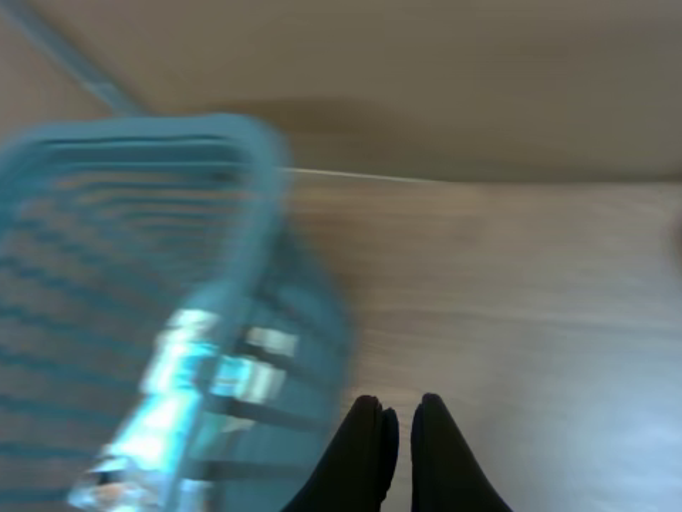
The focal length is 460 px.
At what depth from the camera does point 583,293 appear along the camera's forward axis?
0.45 m

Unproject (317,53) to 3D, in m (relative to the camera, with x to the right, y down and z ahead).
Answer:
(-0.022, -0.198, 0.454)

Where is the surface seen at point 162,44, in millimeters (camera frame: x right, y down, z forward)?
(-190, -226, 513)

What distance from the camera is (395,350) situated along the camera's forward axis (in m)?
0.50

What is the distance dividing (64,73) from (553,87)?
2.101ft

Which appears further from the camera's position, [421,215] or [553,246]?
[421,215]

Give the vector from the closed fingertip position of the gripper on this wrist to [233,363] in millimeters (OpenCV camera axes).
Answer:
(-69, 27, 174)

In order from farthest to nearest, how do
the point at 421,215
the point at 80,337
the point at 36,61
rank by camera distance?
the point at 36,61 → the point at 421,215 → the point at 80,337

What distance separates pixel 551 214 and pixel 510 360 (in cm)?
17.3

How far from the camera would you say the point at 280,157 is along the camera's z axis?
0.29 metres

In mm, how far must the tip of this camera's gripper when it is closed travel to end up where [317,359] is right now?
328

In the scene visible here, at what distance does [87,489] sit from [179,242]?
266 mm

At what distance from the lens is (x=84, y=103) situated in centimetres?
69.9

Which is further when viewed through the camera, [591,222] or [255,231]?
[591,222]

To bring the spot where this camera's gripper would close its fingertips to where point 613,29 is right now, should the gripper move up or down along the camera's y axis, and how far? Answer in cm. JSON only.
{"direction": "up", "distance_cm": 21.0}

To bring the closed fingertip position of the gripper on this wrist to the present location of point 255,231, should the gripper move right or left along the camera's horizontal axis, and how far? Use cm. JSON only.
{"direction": "left", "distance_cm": 5.7}

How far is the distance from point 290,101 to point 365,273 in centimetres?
21.7

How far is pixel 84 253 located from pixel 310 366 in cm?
25.9

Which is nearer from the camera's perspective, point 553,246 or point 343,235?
point 553,246

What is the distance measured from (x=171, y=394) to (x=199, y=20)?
370 mm

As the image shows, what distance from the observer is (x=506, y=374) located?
0.45 metres

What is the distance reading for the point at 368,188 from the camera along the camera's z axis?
1.993 ft

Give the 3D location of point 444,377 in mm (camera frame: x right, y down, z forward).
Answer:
(107, 126, 468)

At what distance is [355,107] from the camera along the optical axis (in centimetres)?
51.0

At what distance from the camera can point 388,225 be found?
57.2cm

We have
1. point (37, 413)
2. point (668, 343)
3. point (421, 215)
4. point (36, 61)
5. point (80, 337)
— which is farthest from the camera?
point (36, 61)

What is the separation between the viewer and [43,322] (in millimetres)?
453
